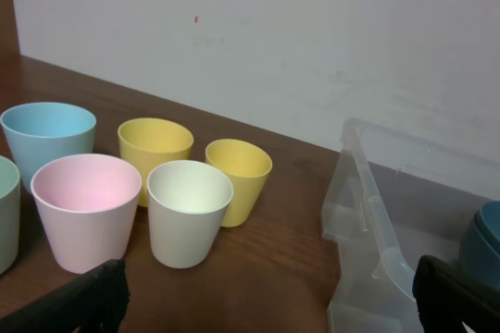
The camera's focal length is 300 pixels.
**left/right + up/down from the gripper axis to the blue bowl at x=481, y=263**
right by 240 millimeters, then down by 168 millimeters

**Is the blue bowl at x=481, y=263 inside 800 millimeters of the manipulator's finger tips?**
yes

